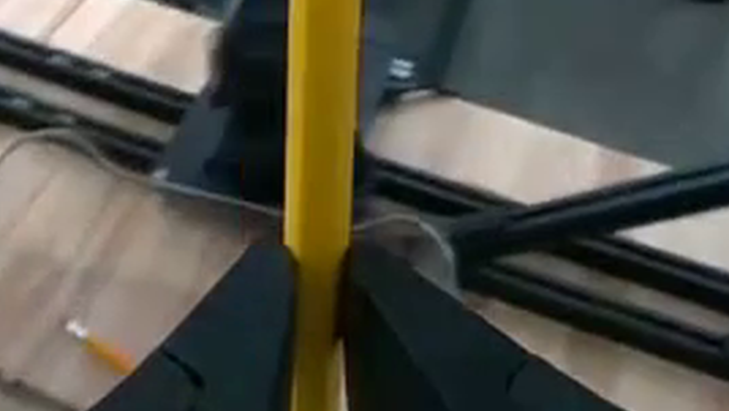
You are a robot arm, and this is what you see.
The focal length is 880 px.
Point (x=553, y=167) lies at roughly 0.71 meters from the camera.
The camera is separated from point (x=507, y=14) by 2.42 meters.
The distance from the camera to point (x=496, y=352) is 0.08 meters.
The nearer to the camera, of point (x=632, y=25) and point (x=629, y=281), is point (x=629, y=281).
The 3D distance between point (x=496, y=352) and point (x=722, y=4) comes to 2.80 meters.
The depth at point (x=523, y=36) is 2.36 meters.
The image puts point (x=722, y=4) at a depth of 2.63 meters.
